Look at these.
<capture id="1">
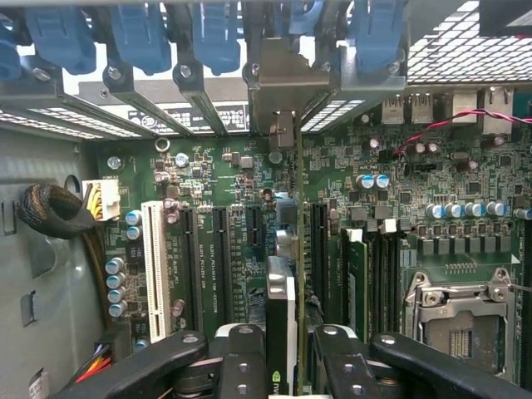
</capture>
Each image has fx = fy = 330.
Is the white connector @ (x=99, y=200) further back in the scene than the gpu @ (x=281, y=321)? yes
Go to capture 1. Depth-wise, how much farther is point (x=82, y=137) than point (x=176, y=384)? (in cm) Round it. 9 cm
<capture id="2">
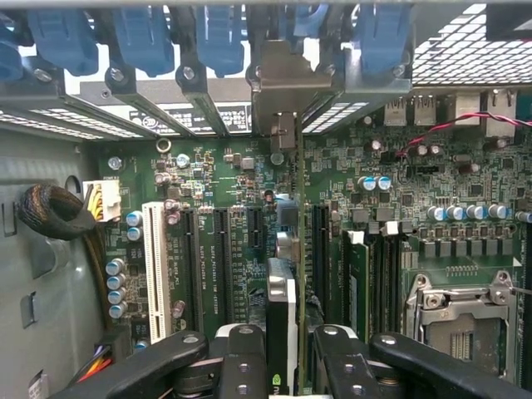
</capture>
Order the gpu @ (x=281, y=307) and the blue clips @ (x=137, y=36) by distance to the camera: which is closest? the blue clips
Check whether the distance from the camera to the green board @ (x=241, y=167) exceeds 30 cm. no
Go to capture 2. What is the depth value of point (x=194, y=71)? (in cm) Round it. 9 cm
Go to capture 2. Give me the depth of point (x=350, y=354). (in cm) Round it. 9 cm
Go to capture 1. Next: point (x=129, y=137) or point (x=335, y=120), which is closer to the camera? point (x=335, y=120)
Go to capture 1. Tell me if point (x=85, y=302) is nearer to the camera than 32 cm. yes
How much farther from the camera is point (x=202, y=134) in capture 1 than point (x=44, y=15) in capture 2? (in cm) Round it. 12 cm
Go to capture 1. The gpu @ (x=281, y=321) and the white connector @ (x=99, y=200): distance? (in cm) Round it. 12 cm
